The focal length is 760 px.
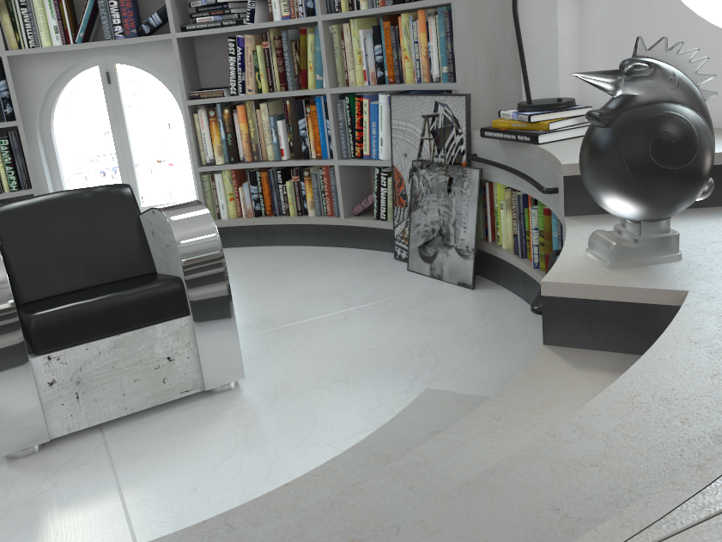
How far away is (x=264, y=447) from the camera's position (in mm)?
2306

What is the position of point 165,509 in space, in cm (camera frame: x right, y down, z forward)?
(-52, 64, 204)

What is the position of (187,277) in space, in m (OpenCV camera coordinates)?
(-0.58, 0.02, 2.54)

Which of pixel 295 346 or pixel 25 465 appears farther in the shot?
pixel 295 346

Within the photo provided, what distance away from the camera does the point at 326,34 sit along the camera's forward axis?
407 cm

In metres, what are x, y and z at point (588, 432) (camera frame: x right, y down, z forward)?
(0.36, 0.25, 1.20)

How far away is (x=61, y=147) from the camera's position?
87.6 feet

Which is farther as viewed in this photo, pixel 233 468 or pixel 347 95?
pixel 347 95

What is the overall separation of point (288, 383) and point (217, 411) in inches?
10.9

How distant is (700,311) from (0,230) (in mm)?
2294

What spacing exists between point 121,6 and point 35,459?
2844 mm

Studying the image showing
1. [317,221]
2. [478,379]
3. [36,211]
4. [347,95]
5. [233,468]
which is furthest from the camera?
[317,221]

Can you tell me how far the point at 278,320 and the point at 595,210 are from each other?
4.87 feet

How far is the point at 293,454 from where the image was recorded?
224 centimetres

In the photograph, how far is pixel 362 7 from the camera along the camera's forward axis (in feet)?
12.8

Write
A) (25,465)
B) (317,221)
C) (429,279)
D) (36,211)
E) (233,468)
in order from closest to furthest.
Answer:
(233,468), (25,465), (36,211), (429,279), (317,221)

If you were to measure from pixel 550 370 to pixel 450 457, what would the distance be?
17.4 inches

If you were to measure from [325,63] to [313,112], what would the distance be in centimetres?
29

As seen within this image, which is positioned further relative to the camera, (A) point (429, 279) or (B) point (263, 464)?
(A) point (429, 279)

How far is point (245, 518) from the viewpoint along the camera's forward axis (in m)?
1.67

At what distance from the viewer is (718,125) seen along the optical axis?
2.80 meters

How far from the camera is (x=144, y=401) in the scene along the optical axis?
255 cm

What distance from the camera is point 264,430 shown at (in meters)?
2.40
